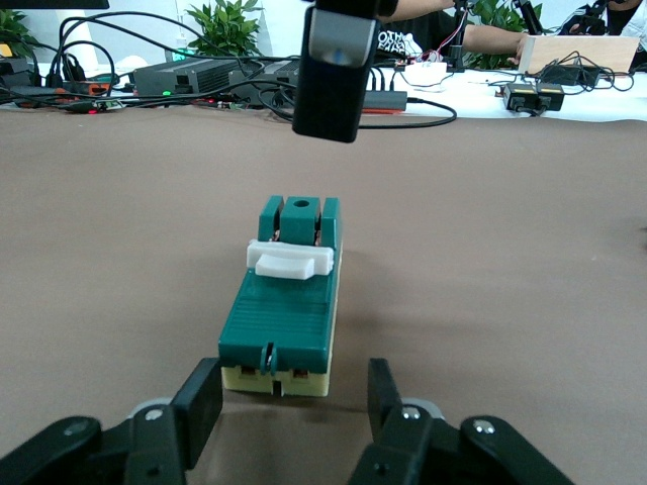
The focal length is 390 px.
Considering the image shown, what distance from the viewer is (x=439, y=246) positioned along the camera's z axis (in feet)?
0.89

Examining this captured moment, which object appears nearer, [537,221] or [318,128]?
[318,128]

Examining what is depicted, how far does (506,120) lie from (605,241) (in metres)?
0.36

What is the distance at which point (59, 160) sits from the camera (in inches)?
16.83

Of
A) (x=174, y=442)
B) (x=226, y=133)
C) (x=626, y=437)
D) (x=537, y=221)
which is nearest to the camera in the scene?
(x=174, y=442)

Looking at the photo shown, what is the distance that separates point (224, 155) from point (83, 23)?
1.899 feet

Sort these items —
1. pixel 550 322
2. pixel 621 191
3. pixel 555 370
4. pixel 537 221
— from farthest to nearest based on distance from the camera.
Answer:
pixel 621 191
pixel 537 221
pixel 550 322
pixel 555 370

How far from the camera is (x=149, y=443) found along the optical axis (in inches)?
3.81

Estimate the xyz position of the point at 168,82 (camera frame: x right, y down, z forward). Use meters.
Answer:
(-0.278, -0.290, 0.685)

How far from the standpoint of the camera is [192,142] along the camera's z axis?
0.48m

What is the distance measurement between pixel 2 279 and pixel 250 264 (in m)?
0.17

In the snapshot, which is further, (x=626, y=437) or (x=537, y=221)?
(x=537, y=221)

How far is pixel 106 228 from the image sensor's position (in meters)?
0.29

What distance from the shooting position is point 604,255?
26.1cm

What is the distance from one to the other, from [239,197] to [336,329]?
18.5 cm

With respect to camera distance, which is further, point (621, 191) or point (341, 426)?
point (621, 191)

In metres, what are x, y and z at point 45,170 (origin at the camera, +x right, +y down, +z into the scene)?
(-0.291, -0.080, 0.402)

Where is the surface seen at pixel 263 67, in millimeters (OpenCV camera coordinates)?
(-112, -321, 696)

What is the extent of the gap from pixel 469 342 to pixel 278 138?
0.38 metres

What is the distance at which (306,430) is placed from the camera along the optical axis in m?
0.15

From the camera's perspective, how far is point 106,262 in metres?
0.26

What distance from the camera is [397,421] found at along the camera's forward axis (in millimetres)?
111

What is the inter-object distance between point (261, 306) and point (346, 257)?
0.331ft
